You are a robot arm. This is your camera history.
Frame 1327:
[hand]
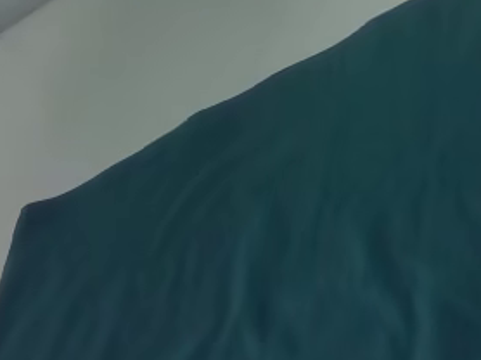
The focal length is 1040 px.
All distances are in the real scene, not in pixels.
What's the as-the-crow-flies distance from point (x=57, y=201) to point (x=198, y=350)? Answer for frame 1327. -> 0.287 metres.
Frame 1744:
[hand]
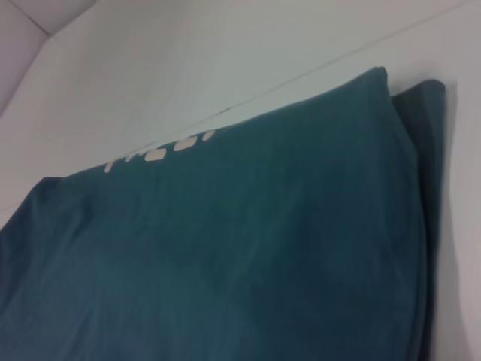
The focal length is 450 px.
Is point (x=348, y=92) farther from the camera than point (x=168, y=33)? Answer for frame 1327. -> No.
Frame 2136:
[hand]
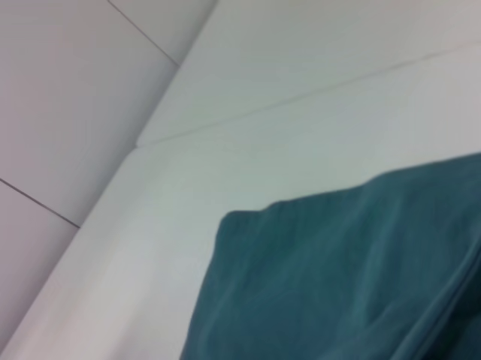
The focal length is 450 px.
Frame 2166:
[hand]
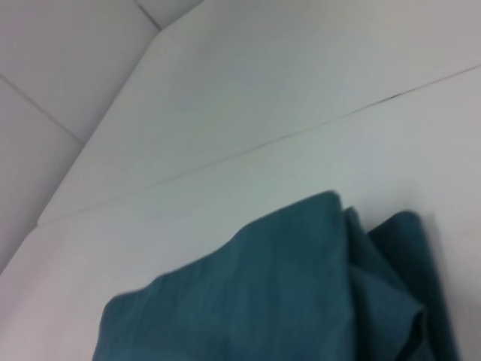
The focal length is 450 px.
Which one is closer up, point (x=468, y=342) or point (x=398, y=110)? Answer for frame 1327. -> Point (x=468, y=342).
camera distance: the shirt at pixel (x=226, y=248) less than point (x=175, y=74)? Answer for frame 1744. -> Yes.
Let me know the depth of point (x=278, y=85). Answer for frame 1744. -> 0.424 metres.
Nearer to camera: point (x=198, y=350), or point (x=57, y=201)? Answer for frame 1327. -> Point (x=198, y=350).
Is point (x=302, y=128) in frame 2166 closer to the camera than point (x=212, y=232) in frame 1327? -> Yes.
